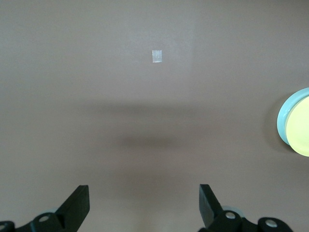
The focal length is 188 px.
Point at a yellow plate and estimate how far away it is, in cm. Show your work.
Position in the image: (300, 129)
Edge pixels: (297, 103), (297, 151)
Size in pixels = 151 - 103 = 48 px
True size ~ 13.2 cm
Depth = focal length * true size / size in pixels = 188 * 13.2 / 48 = 51.7 cm
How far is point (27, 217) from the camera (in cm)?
59.1
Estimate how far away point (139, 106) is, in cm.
51.1
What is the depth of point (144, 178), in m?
0.565
